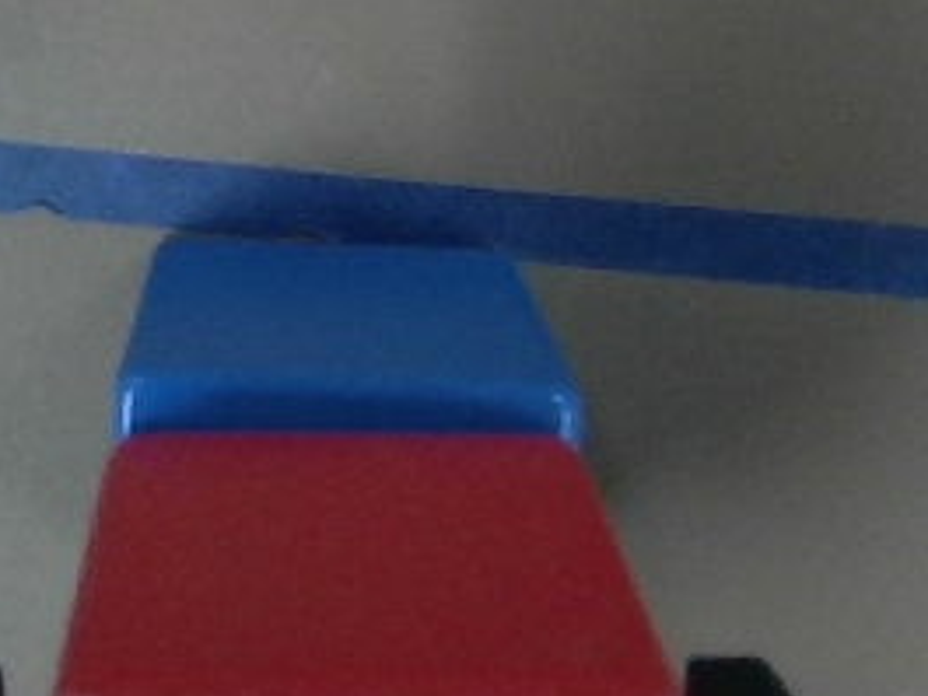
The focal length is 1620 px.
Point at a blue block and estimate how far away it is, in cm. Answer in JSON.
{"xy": [264, 337], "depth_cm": 18.1}
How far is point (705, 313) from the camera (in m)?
0.217
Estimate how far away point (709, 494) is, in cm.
22.3
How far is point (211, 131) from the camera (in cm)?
21.3
